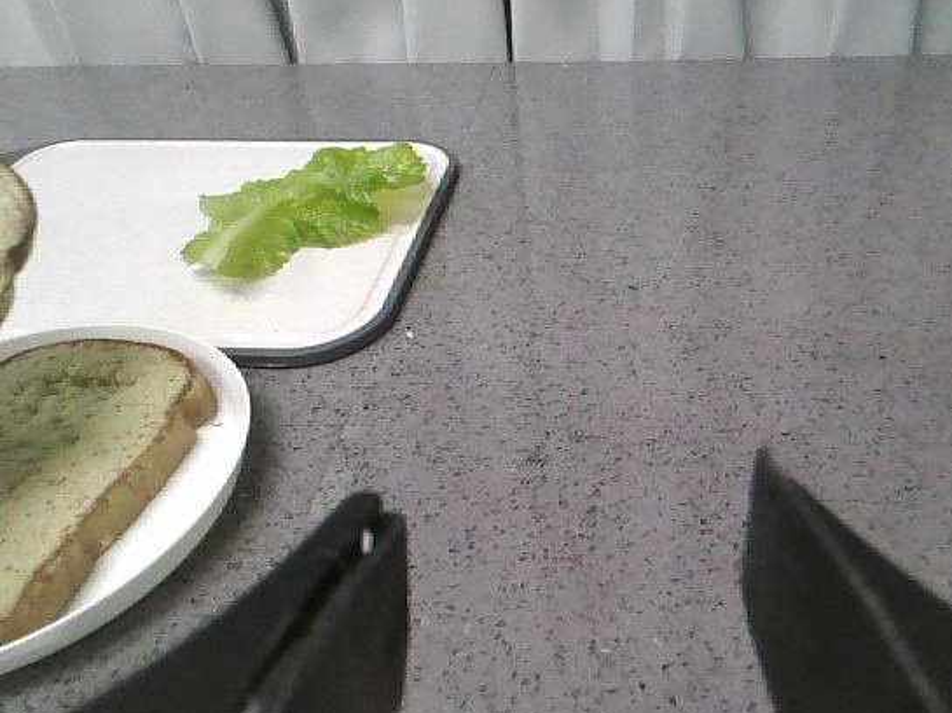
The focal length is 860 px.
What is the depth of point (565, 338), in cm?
41.3
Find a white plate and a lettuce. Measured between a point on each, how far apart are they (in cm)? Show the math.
White plate: pixel (180, 514), depth ~ 31.9 cm
Lettuce: pixel (320, 205), depth ~ 49.1 cm
Difference across the image ~ 13.5 cm
Depth difference = 49.1 - 31.9 = 17.2 cm
Straight-line distance = sqrt(difference across the image**2 + depth difference**2) = sqrt(13.5**2 + 17.2**2) = 21.9 cm
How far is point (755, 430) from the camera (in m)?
0.356
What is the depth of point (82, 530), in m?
0.300
